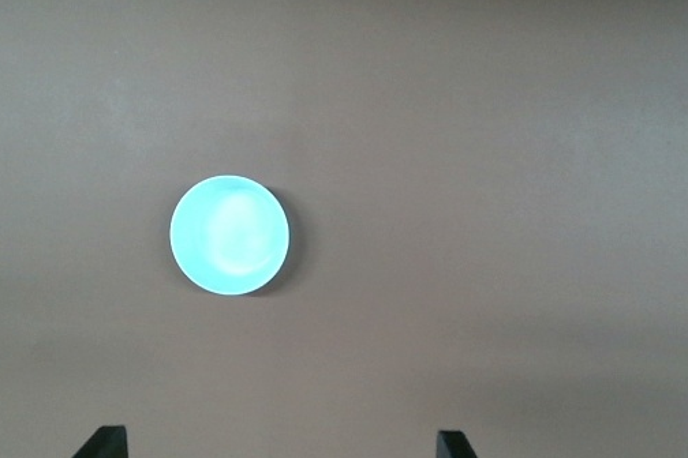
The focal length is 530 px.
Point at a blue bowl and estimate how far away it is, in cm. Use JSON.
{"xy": [228, 228], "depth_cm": 56.5}
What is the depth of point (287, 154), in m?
0.559
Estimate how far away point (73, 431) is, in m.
0.603
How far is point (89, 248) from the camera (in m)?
0.582
